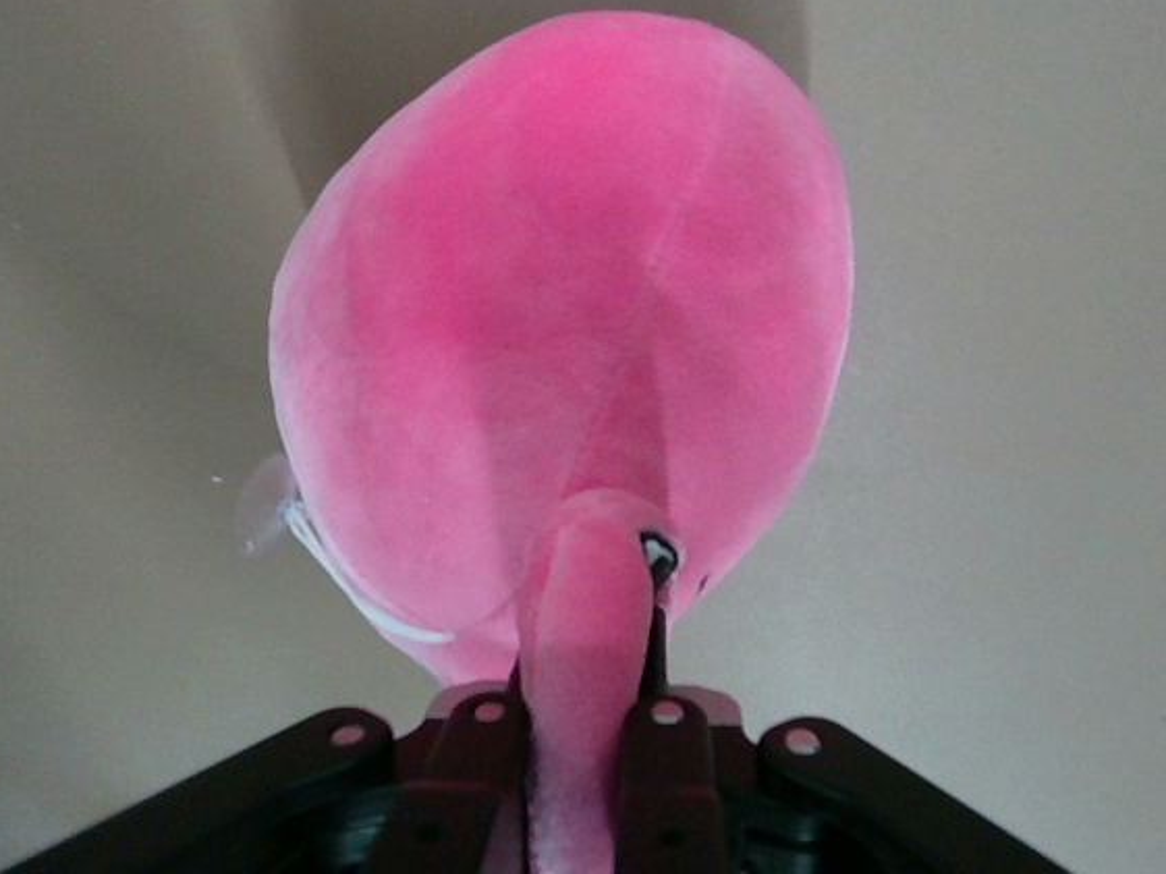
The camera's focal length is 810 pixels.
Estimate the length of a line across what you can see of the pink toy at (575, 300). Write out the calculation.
Physical size: about 13.9 cm
Edge pixels: (405, 651), (709, 25)
Size in the image = sqrt((709 - 405)^2 + (651 - 25)^2) = 696 px
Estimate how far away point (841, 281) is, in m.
0.15
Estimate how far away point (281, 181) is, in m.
0.25
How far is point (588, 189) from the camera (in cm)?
14.2
